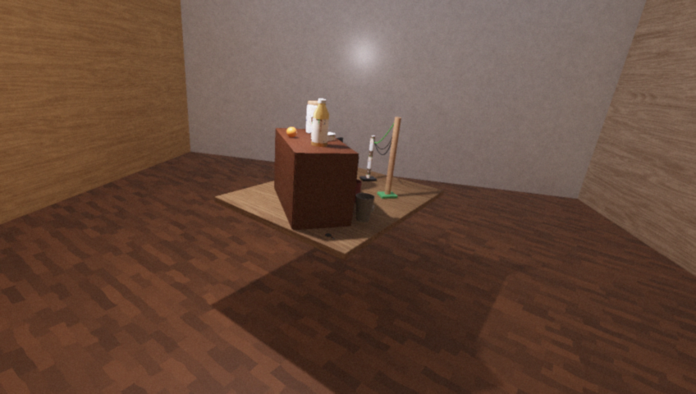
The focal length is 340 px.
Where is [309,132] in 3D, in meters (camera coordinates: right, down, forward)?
(-0.177, -0.292, 1.548)

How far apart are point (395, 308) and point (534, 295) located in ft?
3.220

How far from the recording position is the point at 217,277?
2.089 meters

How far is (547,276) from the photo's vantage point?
2.469 meters

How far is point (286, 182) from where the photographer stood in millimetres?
1385

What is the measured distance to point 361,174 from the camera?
209.1cm

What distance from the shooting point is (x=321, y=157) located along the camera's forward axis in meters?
1.229

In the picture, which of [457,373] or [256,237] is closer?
[457,373]

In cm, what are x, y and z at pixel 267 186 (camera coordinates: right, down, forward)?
(-40.9, -5.2, 172.4)

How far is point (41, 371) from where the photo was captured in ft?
4.533

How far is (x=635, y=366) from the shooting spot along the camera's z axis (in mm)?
1714

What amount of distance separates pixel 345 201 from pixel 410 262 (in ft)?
4.319

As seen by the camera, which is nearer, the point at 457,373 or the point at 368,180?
the point at 457,373

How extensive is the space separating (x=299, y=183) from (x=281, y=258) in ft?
4.106

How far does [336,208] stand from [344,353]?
2.475 feet

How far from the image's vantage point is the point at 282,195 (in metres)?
1.472

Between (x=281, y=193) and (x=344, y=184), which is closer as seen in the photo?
(x=344, y=184)
